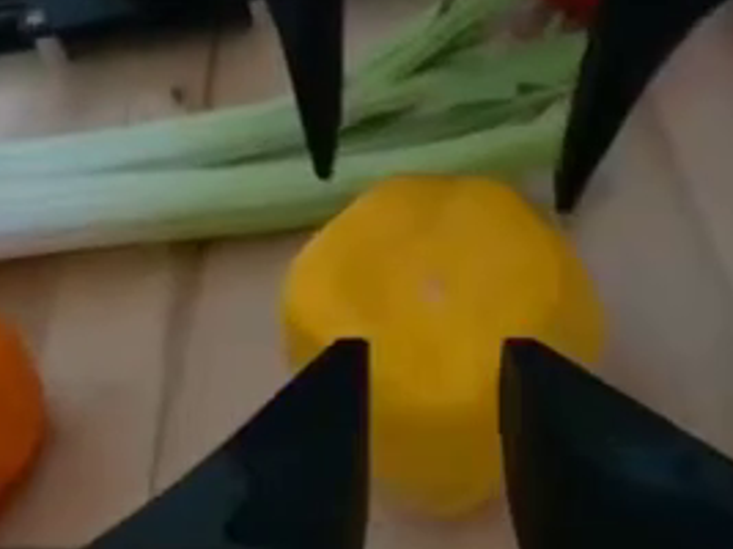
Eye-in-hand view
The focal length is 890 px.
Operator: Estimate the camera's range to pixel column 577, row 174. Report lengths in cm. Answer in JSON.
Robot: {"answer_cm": 23.4}
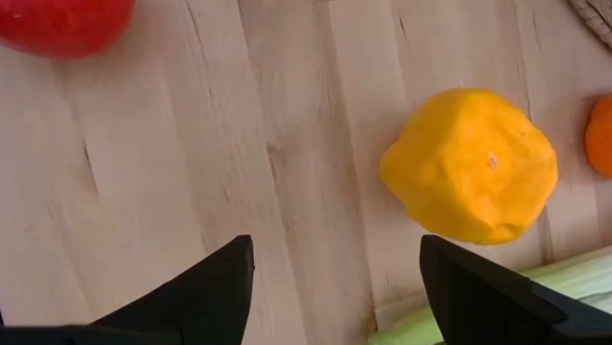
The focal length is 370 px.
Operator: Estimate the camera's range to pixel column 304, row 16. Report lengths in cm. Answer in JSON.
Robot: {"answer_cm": 21.9}
